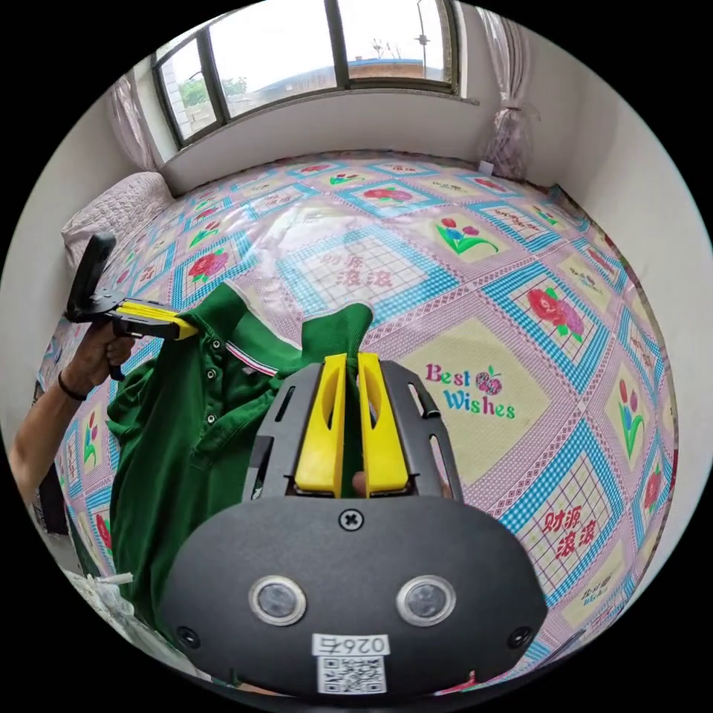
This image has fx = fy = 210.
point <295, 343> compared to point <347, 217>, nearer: Point <295, 343>
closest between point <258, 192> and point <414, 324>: Point <414, 324>
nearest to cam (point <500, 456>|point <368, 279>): Point <500, 456>
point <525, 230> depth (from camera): 0.377 meters
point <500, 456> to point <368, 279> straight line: 0.297 meters
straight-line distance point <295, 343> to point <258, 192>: 0.741 meters
